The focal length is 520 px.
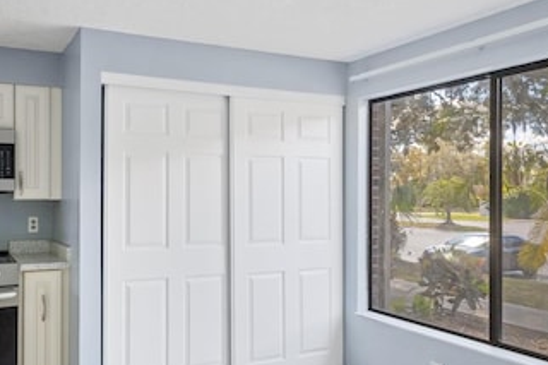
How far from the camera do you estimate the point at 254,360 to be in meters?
3.61

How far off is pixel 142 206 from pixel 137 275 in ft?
1.42

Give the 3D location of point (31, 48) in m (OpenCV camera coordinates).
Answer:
(-1.69, -0.93, 3.36)

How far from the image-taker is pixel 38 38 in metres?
3.13

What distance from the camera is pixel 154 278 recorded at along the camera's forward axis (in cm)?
320

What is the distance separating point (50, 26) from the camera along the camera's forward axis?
2.92m

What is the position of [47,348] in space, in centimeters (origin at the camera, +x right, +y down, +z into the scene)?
(-147, 108, 311)

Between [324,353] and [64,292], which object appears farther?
[324,353]

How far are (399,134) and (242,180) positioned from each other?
3.87ft

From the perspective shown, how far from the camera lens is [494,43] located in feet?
10.5

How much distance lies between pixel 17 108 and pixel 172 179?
3.84 feet

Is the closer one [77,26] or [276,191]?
[77,26]

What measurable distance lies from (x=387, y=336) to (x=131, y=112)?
2.31 meters

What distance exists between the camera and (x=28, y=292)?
120 inches

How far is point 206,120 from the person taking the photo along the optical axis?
3.45 m

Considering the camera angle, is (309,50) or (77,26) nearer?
(77,26)

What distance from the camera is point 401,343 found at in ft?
11.9

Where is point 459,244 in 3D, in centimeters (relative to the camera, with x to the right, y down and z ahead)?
(112, 39, 351)

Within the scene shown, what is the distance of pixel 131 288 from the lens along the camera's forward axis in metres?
3.11

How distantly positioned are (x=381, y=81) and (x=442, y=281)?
1432 millimetres

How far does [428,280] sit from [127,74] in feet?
7.85
